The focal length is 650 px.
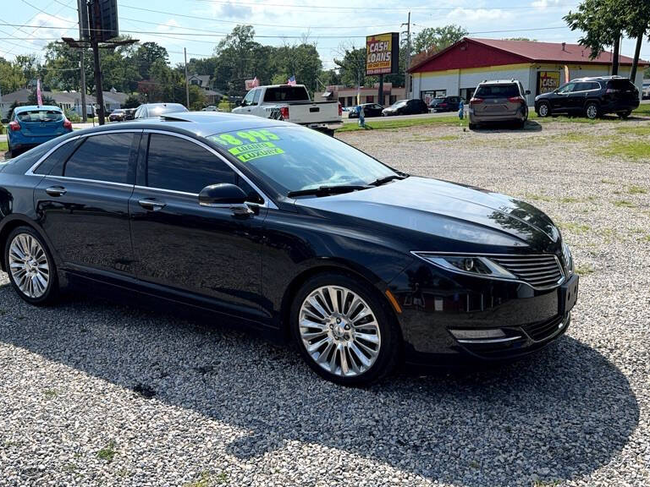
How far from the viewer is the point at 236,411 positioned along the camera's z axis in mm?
3685

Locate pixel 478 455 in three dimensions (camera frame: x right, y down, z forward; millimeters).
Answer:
(750, 1039, 3248)

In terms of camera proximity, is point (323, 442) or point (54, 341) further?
point (54, 341)

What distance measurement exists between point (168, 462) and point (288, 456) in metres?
0.59

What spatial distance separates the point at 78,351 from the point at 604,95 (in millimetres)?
25071

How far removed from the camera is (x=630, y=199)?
10585mm

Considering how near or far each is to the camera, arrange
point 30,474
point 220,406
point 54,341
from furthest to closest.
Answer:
point 54,341 > point 220,406 > point 30,474

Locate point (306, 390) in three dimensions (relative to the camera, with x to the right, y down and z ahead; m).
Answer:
(-0.11, 0.88, 3.94)

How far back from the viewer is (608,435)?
3440 millimetres

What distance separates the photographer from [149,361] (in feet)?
14.4

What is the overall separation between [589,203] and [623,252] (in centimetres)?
327

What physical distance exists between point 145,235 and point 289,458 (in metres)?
2.13

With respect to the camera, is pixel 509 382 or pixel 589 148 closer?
pixel 509 382

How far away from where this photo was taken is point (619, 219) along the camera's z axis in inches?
356

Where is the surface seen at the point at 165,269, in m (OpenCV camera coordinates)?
(-1.13, 0.18, 4.58)

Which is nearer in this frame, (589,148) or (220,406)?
(220,406)

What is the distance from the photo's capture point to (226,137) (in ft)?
15.2

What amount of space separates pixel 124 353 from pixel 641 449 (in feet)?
10.5

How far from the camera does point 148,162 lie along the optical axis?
4758mm

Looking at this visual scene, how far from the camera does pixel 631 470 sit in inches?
123

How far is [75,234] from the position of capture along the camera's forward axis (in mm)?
5043

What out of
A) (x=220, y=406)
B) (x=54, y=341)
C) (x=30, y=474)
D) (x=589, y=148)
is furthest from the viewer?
(x=589, y=148)

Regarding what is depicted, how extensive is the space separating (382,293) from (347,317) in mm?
298
